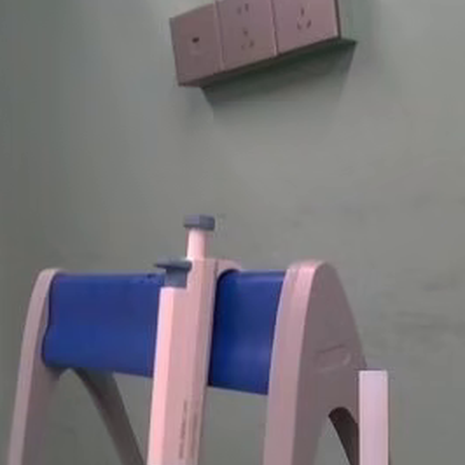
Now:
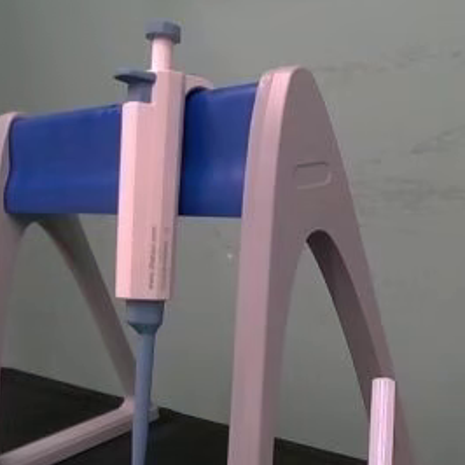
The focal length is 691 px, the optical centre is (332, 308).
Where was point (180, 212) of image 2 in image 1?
[210, 383]
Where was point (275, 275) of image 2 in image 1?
[298, 454]
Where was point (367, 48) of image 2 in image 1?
[382, 192]
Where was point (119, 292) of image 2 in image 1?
[151, 462]
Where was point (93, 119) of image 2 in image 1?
[130, 286]
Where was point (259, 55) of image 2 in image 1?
[280, 193]
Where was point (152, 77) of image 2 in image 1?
[188, 265]
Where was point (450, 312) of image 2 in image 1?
[462, 442]
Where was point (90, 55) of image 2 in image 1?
[120, 185]
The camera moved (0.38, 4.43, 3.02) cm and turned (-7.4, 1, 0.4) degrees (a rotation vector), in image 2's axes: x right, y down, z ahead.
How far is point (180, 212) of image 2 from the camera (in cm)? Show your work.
In image 1: (210, 383)
Lens distortion: small
Without the rotation = (210, 383) rotated by (7.4, -1, -0.4) degrees = (198, 294)
Parallax in y = 294 − 212 = 82 px
Pixels from centre = 294 − 308 = -14 px
Depth = (focal length × move down − pixels from centre × move ahead) / parallax = (691 × 4.43 − (-14) × 3.02) / 82 = (3061.13 − (-42.28)) / 82 = 3103.41 / 82 = 37.8 cm
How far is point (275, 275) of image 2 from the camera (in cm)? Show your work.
In image 1: (298, 454)
Lens distortion: small
Without the rotation = (298, 454) rotated by (7.4, -1, -0.4) degrees = (287, 363)
Parallax in y = 363 − 275 = 88 px
Pixels from centre = 363 − 308 = 55 px
Depth = (focal length × move down − pixels from centre × move ahead) / parallax = (691 × 4.43 − 55 × 3.02) / 88 = (3061.13 − 166.1) / 88 = 2895.03 / 88 = 32.9 cm
